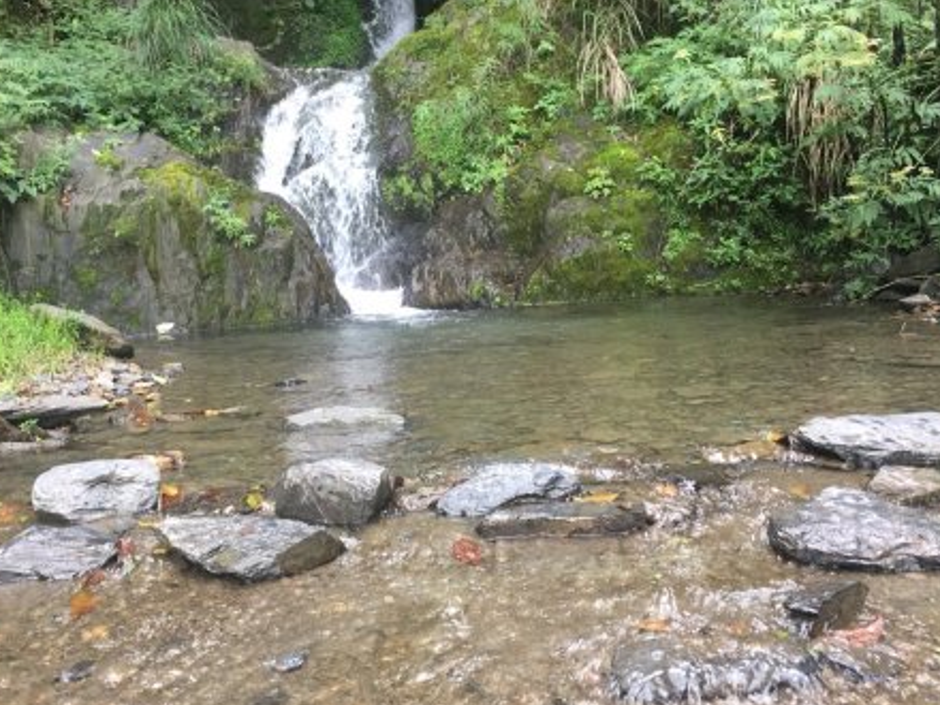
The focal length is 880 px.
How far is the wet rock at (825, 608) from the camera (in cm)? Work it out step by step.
Edge pixels: (787, 616), (868, 590)
Actual span ~ 19.5 cm
Apparent span = sqrt((868 - 787)**2 + (616 - 590)**2) = 85 px
Distance from the camera = focal length * actual span / apparent span = 880 * 19.5 / 85 = 201.9 cm
